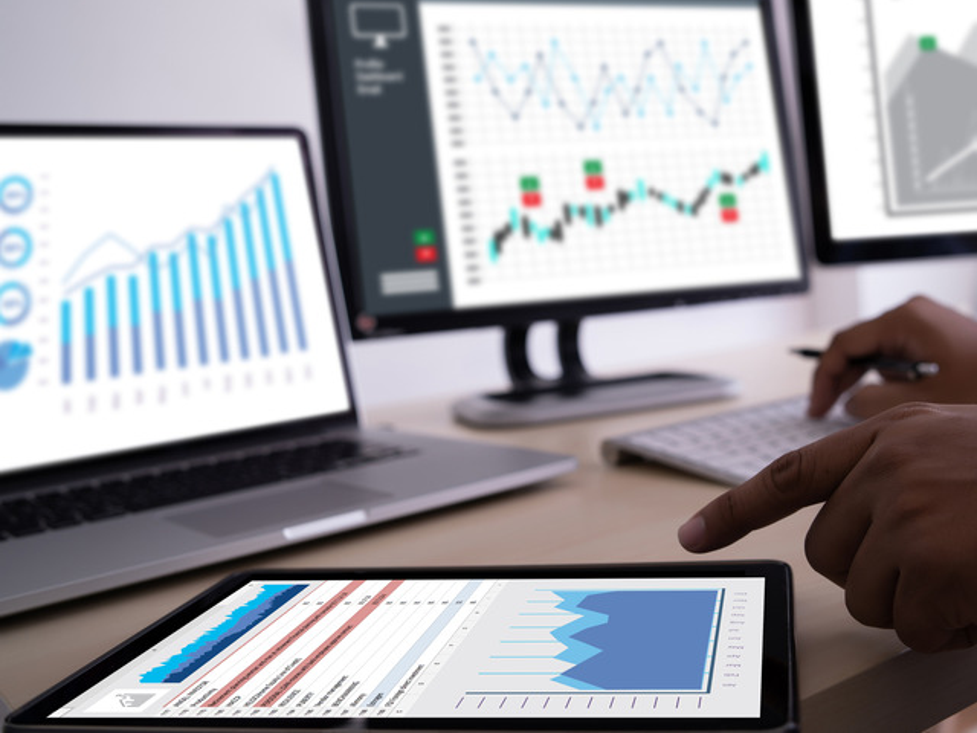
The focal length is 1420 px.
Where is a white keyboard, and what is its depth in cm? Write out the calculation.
Pixel: (727, 440)
Edges: (605, 455), (852, 422)
Size in the image = sqrt((852 - 605)**2 + (455 - 422)**2) = 249 px
Actual size ~ 17.5 cm
Depth = focal length * actual size / size in the image = 1420 * 17.5 / 249 = 99.8 cm
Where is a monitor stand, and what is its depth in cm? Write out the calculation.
Pixel: (579, 387)
Edges: (454, 408), (735, 384)
Size in the image = sqrt((735 - 454)**2 + (408 - 384)**2) = 282 px
Actual size ~ 24.7 cm
Depth = focal length * actual size / size in the image = 1420 * 24.7 / 282 = 124.4 cm
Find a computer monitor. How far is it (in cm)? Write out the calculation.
Pixel: (550, 164)
Edges: (321, 118), (797, 214)
Size in the image = sqrt((797 - 321)**2 + (214 - 118)**2) = 486 px
Actual size ~ 42.6 cm
Depth = focal length * actual size / size in the image = 1420 * 42.6 / 486 = 124.5 cm
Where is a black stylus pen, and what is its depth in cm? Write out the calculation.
Pixel: (883, 364)
Edges: (793, 350), (938, 371)
Size in the image = sqrt((938 - 793)**2 + (371 - 350)**2) = 147 px
Actual size ~ 10.7 cm
Depth = focal length * actual size / size in the image = 1420 * 10.7 / 147 = 103.4 cm
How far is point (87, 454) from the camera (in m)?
0.98
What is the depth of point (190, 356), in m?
1.04
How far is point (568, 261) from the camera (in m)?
1.25
